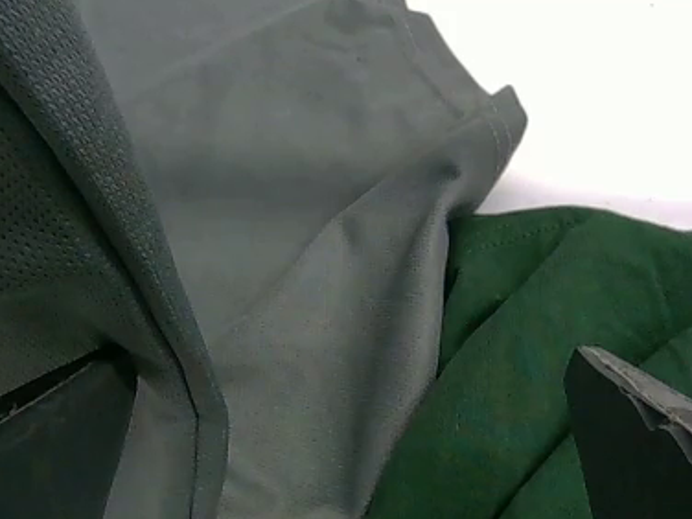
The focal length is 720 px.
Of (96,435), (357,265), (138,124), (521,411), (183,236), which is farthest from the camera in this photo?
(138,124)

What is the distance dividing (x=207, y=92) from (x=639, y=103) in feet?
0.601

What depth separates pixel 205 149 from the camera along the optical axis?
297 millimetres

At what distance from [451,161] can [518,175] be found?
0.110 ft

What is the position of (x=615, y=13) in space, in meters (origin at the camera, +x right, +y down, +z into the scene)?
(0.125, -0.114, 0.332)

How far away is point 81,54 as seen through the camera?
0.097 metres

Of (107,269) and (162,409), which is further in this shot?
(162,409)

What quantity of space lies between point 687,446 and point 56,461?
0.096 meters

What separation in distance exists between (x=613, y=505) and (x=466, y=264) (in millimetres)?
122

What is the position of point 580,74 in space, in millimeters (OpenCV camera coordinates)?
(102, -80, 310)

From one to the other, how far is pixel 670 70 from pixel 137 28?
0.241m

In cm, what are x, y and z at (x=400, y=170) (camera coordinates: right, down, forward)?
(2.1, -3.3, 27.1)

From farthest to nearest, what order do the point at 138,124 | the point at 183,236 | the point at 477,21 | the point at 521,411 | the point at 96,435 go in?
1. the point at 477,21
2. the point at 138,124
3. the point at 183,236
4. the point at 521,411
5. the point at 96,435

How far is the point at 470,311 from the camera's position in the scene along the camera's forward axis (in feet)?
0.732

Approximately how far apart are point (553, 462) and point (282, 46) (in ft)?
0.721

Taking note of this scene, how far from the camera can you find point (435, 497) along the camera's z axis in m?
0.188

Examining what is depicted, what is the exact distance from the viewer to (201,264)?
0.266 metres

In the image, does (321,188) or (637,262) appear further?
(321,188)

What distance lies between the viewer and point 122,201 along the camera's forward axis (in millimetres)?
105

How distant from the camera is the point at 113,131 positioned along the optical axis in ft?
0.338

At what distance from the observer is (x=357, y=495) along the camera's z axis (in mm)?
204

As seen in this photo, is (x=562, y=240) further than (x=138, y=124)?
No

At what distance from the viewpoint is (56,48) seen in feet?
0.299
